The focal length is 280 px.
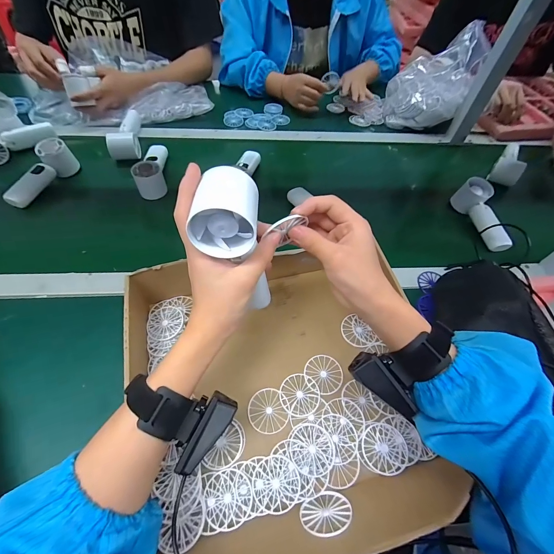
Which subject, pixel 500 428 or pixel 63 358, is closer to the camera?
pixel 500 428

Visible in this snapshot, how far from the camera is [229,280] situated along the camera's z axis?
251mm

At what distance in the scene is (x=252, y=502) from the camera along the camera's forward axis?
0.971 ft

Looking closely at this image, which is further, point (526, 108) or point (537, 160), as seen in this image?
point (526, 108)

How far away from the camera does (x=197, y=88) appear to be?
828mm

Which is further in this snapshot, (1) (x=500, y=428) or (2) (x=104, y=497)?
(1) (x=500, y=428)

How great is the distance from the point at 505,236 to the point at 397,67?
0.721 metres

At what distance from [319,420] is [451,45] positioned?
3.163ft

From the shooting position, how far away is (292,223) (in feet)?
0.895

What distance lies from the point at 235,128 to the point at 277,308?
55.7 cm

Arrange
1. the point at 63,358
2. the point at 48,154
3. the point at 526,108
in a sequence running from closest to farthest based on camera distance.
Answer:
1. the point at 63,358
2. the point at 48,154
3. the point at 526,108

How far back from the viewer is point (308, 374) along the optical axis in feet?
1.227

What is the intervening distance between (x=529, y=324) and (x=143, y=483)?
46.9 centimetres

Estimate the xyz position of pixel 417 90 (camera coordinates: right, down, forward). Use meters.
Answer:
(0.365, -0.486, 0.738)

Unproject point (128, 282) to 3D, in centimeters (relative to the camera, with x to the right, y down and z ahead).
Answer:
(-19.0, 0.7, 36.2)

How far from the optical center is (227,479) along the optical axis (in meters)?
0.306

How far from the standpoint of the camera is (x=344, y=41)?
0.875 metres

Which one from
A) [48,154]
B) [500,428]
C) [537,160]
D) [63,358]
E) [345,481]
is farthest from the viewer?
[537,160]

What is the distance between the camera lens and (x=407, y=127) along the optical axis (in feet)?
2.532

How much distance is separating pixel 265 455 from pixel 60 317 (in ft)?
1.308

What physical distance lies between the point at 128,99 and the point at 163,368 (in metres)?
0.792

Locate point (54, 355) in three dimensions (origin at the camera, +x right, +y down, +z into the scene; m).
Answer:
(-0.355, 0.126, 0.450)

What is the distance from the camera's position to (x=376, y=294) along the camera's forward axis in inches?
10.43
